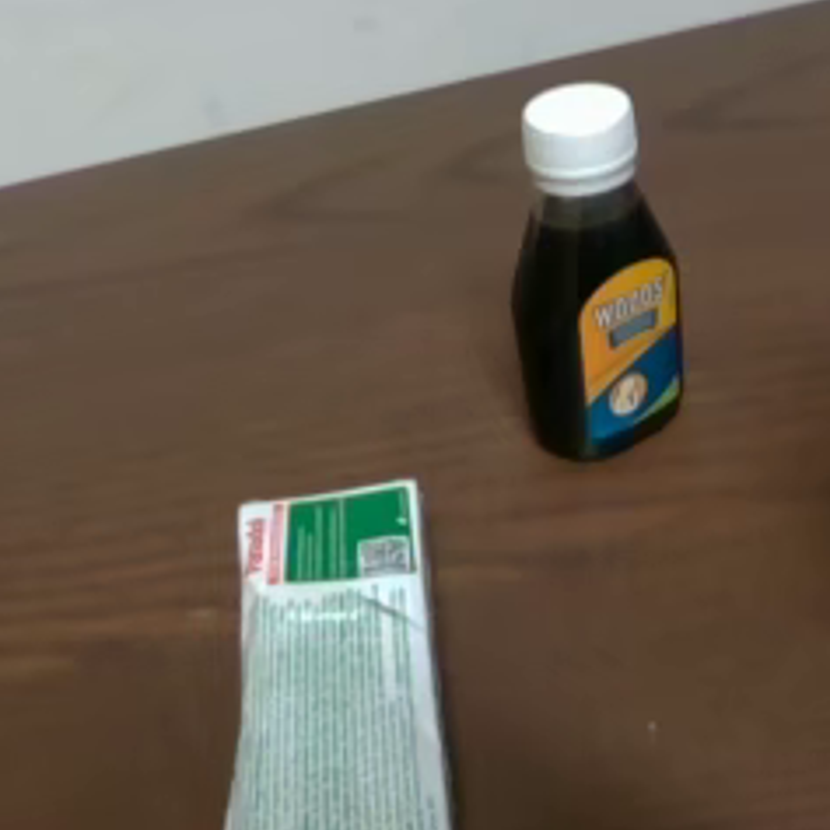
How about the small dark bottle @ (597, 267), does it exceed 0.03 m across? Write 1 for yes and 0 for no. 1
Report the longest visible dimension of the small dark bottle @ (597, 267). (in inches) 4.4 in
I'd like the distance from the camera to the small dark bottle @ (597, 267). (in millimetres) 315 mm
